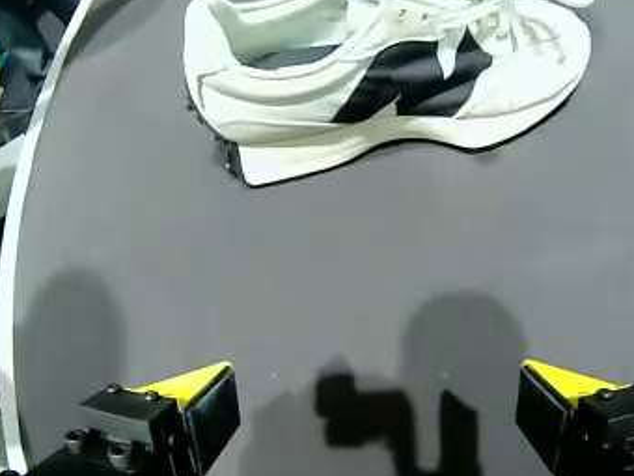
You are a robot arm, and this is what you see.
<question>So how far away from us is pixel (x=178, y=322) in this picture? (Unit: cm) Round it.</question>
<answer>25 cm</answer>
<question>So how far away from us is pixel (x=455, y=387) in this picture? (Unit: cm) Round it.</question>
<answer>20 cm</answer>
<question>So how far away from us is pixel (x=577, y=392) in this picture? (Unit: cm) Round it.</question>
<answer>7 cm</answer>
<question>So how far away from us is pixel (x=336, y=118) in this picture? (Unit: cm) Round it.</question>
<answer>22 cm</answer>
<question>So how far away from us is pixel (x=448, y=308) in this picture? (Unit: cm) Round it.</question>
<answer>22 cm</answer>
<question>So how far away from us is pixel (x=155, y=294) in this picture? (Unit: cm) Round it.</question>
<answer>26 cm</answer>
